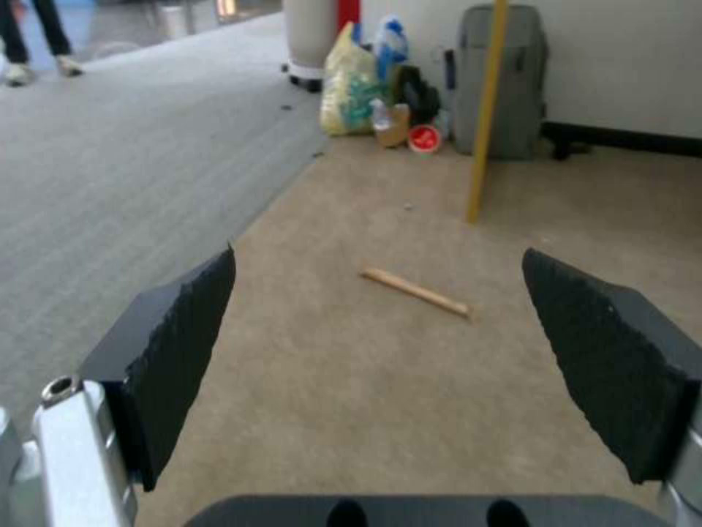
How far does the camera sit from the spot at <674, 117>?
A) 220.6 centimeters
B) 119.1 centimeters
B)
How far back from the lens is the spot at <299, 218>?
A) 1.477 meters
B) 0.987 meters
B)
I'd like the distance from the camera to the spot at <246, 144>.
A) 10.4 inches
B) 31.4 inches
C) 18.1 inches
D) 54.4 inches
D)
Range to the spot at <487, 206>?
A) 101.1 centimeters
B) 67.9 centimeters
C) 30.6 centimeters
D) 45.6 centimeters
A)
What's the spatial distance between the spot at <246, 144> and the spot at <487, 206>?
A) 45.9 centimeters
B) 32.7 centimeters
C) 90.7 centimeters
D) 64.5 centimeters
C)
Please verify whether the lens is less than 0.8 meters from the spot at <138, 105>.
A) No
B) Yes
A)
